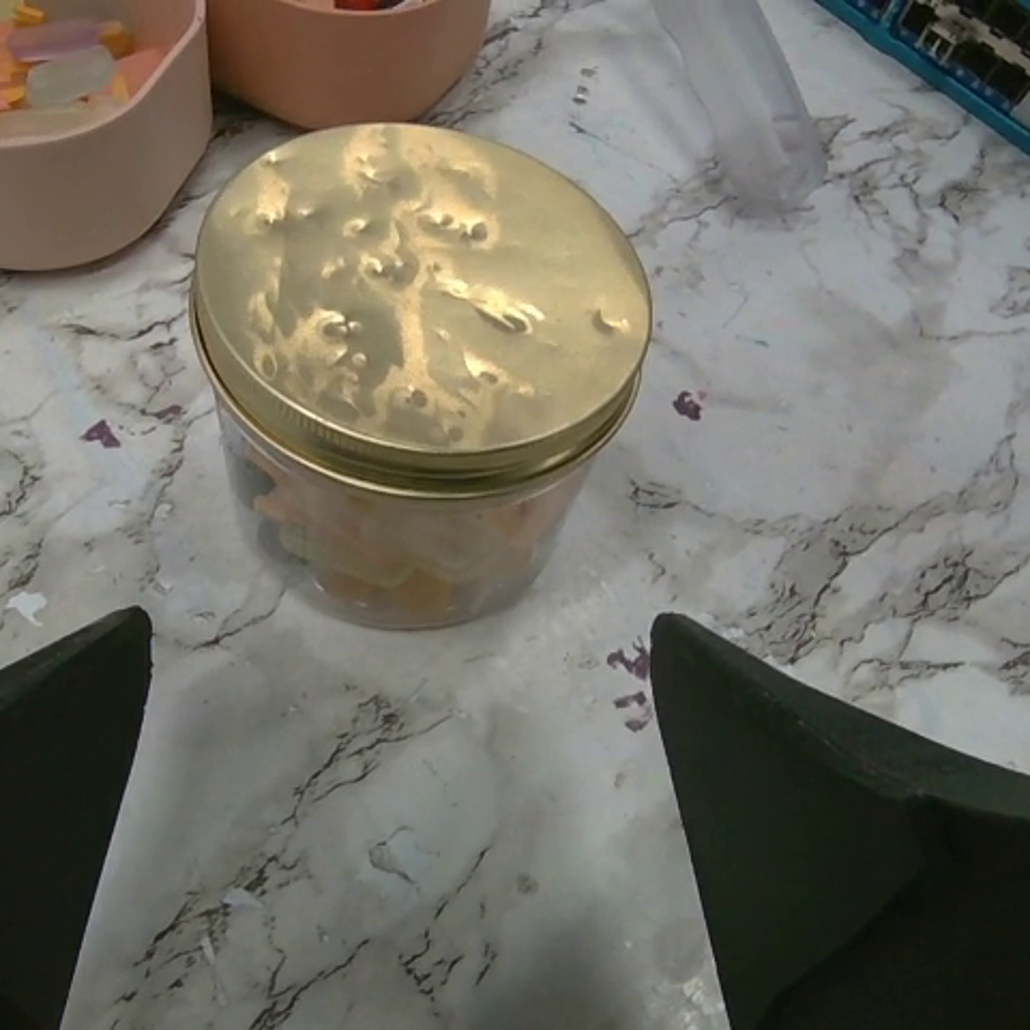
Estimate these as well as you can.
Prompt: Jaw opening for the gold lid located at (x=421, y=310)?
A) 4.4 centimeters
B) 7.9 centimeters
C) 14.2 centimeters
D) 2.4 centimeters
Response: B

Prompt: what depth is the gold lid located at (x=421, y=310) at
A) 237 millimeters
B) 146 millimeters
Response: B

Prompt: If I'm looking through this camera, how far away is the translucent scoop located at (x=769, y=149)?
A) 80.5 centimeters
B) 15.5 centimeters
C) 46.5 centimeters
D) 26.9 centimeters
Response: D

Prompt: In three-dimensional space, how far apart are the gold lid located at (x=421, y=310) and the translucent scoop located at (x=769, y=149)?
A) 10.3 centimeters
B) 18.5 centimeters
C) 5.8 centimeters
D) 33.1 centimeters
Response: B

